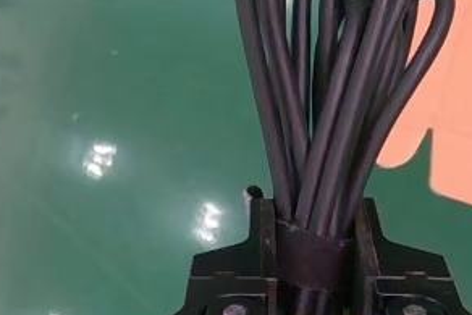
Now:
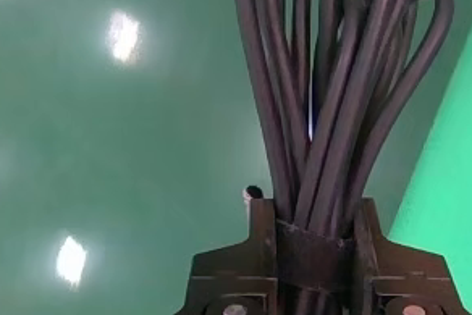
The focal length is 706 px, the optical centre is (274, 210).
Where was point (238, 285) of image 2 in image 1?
on the gripper
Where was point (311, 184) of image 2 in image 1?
on the gripper
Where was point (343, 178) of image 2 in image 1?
on the gripper
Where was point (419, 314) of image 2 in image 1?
on the gripper
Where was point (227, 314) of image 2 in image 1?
on the gripper
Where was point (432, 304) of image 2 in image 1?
on the gripper
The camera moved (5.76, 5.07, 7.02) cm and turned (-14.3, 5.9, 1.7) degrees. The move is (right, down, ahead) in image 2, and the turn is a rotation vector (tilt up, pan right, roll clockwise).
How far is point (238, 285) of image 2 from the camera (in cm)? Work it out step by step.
Same point in image 1: it moves with the camera, so can't triangulate
Estimated depth ≈ 13.4 cm
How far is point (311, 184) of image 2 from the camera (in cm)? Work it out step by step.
Same point in image 1: it moves with the camera, so can't triangulate
Estimated depth ≈ 15.2 cm
